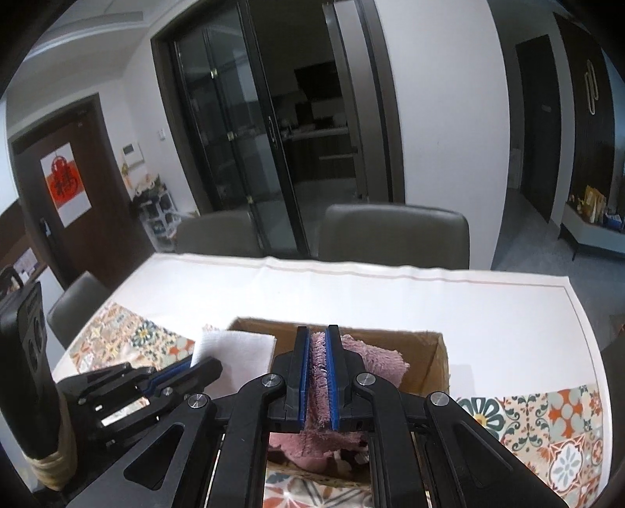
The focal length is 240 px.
Input: What depth would a depth sensor at the camera report for point (265, 351) (cm)?
Output: 17.2
Input: How far is point (265, 351) located from point (454, 355) (cm)?
Output: 31.2
Input: Looking at this photo, would you say point (427, 363) is nearer to the camera than point (330, 276)? (yes/no)
Output: yes
Input: From where this photo was taken, how far away is point (454, 355) (cm)?
Output: 32.4
Input: Looking at this photo, what's the depth of point (359, 419) (cm)?
Output: 6.5
Input: Report the depth value at point (225, 98). I need it in cm.
Output: 122.9
